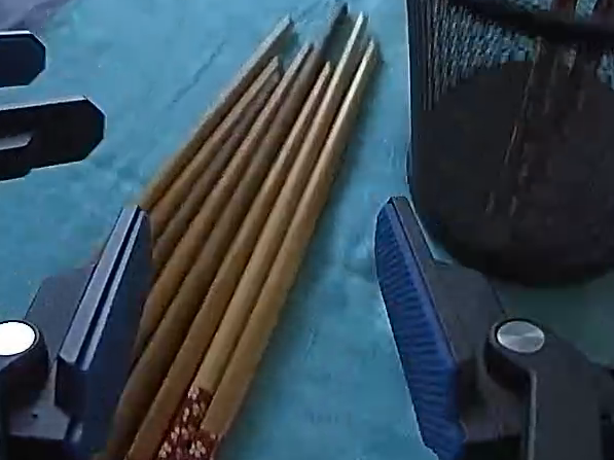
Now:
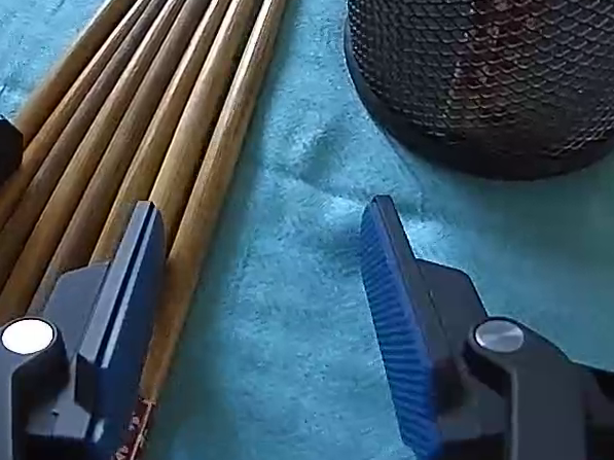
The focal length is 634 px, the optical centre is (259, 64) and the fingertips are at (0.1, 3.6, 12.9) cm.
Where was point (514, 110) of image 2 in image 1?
[540, 223]
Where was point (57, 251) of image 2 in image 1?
[160, 319]
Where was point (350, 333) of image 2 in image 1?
[392, 399]
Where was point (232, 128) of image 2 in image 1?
[304, 223]
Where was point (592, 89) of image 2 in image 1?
[607, 208]
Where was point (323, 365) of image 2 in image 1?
[367, 422]
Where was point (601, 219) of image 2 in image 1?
[600, 319]
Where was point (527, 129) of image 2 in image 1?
[549, 240]
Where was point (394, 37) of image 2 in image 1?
[447, 155]
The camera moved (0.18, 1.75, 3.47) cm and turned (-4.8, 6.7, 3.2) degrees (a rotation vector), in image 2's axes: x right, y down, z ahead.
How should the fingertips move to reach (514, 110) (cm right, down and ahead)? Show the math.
Match in image 1: (540, 223)
Lens distortion: too large to triangulate
Depth by eye ≈ 11.6 cm
Right of the camera ≈ 5.0 cm
Down from the camera ≈ 0.9 cm
Offset = (right, down, depth) − fingertips = (5.0, 0.9, 11.6) − (0.1, 3.6, 12.9) = (4.9, -2.7, -1.3) cm
Would closing now pinch that exact spot? no
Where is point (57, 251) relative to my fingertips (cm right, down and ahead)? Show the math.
Match in image 1: (160, 319)
Lens distortion: too large to triangulate
Depth by eye ≈ 13.0 cm
Right of the camera ≈ -4.5 cm
Down from the camera ≈ 4.1 cm
Offset = (right, down, depth) − fingertips = (-4.5, 4.1, 13.0) − (0.1, 3.6, 12.9) = (-4.6, 0.5, 0.1) cm
Would closing now pinch that exact spot? maybe
